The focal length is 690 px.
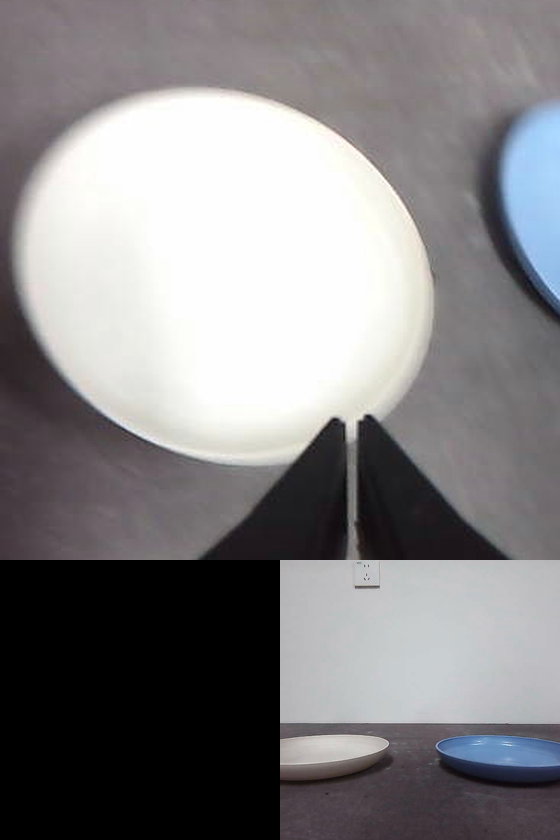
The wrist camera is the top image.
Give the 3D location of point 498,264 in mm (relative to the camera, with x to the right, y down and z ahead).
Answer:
(139, -10, 430)

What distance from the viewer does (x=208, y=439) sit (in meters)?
0.307

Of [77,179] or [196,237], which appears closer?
[77,179]

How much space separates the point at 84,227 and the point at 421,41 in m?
0.291

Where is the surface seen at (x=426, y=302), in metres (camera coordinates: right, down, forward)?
(0.080, 0.013, 0.374)

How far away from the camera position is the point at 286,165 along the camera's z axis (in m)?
0.397

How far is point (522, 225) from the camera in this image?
43.6 cm

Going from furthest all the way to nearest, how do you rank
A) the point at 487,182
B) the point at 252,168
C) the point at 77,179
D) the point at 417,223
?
1. the point at 487,182
2. the point at 417,223
3. the point at 252,168
4. the point at 77,179

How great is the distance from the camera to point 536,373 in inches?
15.80

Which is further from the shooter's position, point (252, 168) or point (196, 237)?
point (252, 168)

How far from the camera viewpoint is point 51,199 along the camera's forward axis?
0.332 meters

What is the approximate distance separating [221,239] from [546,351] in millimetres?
208

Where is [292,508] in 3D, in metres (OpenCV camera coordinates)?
(0.002, 0.030, 0.090)

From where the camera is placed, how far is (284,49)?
451 mm

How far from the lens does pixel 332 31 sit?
473 mm

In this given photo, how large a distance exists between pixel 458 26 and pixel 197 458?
385 mm

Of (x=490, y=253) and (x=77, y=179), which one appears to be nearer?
(x=77, y=179)

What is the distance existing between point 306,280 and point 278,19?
192 mm

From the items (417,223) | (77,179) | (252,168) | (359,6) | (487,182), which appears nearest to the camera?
(77,179)

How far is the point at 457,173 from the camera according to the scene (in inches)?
17.86

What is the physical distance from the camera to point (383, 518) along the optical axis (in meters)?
0.087

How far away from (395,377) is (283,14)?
0.856 ft

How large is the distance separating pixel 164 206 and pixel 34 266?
80 mm
